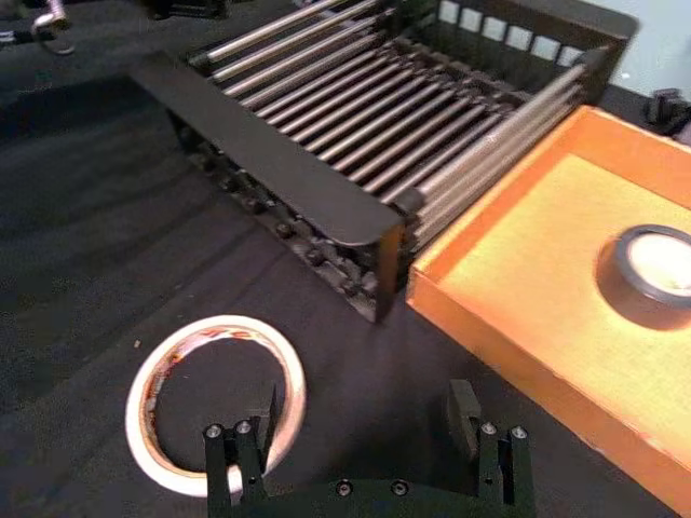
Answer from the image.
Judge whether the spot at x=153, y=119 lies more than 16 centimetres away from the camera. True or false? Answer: True
